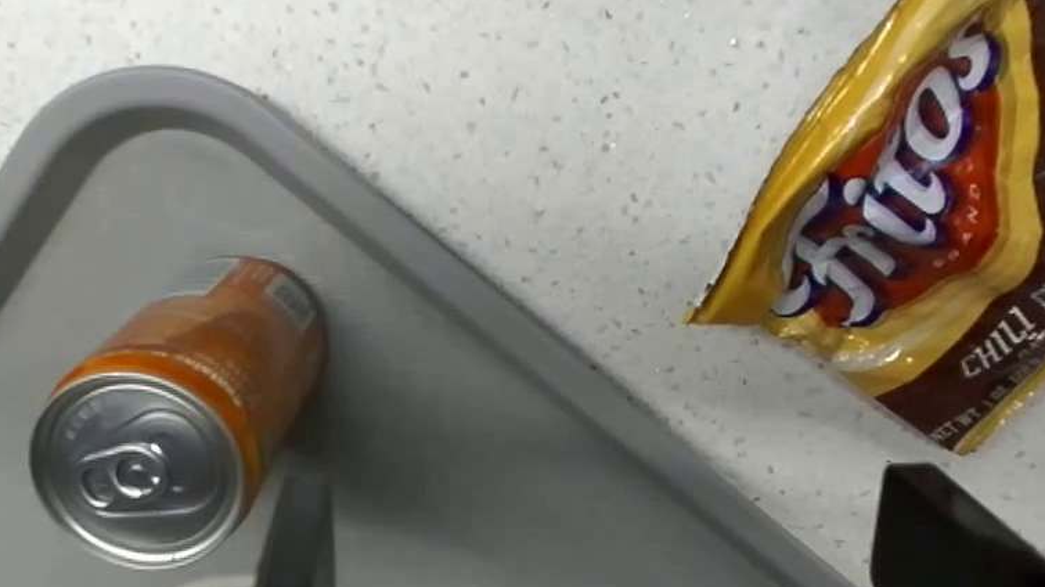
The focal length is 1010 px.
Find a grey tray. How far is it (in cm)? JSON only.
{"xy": [562, 564], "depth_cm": 35.0}
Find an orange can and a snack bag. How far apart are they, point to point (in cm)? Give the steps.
Orange can: at (168, 416), depth ≈ 23.3 cm
Snack bag: at (998, 173), depth ≈ 26.8 cm
Difference in the image plane ≈ 22.0 cm
Depth difference = 26.8 − 23.3 = 3.5 cm
Straight-line distance = √(difference in the image plane² + depth difference²) = √(22.0² + 3.5²) = 22.3 cm
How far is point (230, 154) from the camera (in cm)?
30.9
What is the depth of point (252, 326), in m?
0.275
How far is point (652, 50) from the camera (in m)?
0.286
